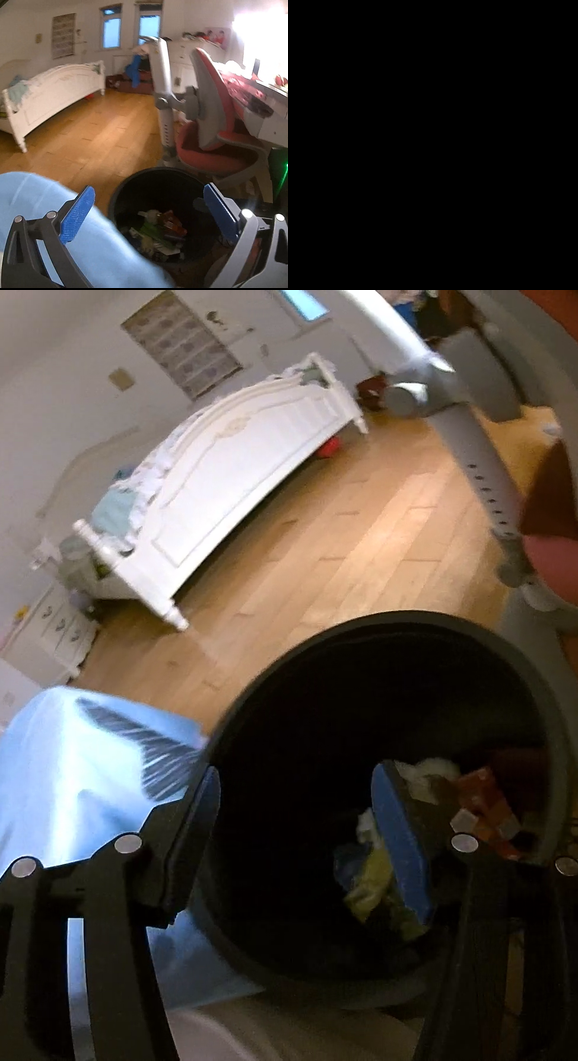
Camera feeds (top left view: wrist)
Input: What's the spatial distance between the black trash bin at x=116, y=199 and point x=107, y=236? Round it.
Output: 17 centimetres
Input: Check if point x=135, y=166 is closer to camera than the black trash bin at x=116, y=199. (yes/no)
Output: no
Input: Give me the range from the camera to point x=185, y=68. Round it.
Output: 185 centimetres
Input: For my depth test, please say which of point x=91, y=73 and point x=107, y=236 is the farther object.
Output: point x=91, y=73
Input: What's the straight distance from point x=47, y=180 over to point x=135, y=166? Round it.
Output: 82 centimetres
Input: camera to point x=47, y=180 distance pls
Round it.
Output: 20 centimetres
